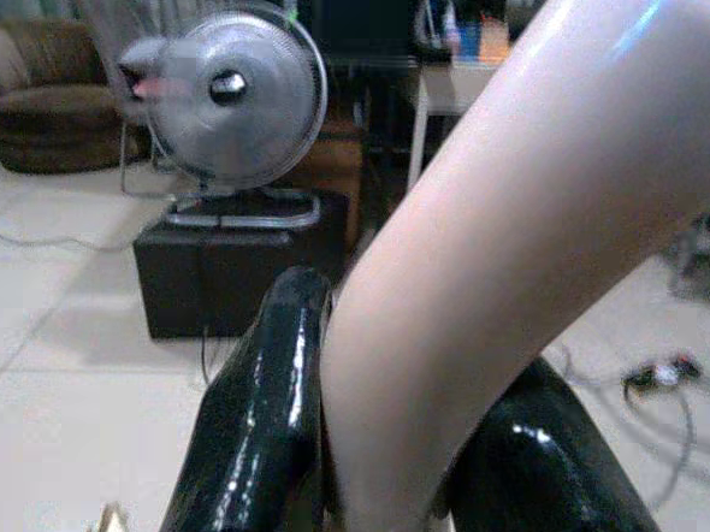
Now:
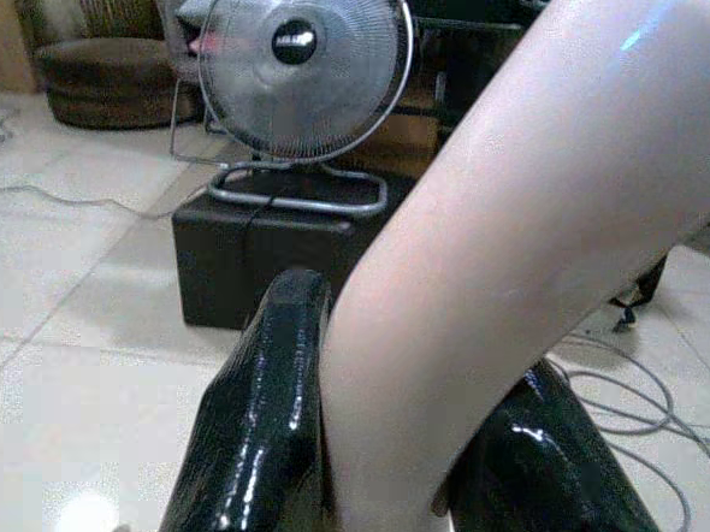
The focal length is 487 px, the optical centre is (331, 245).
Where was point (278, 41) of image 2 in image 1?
[214, 86]
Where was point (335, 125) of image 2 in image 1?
[269, 153]
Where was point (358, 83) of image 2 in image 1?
[285, 117]
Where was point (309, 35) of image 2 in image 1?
[241, 80]
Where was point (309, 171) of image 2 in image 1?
[251, 194]
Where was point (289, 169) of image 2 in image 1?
[233, 194]
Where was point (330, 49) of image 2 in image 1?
[259, 91]
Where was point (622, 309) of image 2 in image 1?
hidden
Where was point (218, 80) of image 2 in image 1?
[164, 120]
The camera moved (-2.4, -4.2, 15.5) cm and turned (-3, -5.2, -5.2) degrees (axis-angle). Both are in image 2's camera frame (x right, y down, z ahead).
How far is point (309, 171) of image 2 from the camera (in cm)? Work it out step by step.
Match in image 1: (251, 194)
Lens distortion: small
Without the rotation = (251, 194) rotated by (3, 5.2, 5.2) degrees = (301, 164)
Shift in x = 301 - 309 = -8 px, too small to triangulate
Depth by eye ≈ 111.8 cm
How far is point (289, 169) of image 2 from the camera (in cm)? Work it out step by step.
Match in image 1: (233, 194)
Lens distortion: small
Without the rotation = (233, 194) rotated by (3, 5.2, 5.2) degrees = (284, 162)
Shift in y = 162 - 169 = -7 px, too small to triangulate
Depth by eye ≈ 112.1 cm
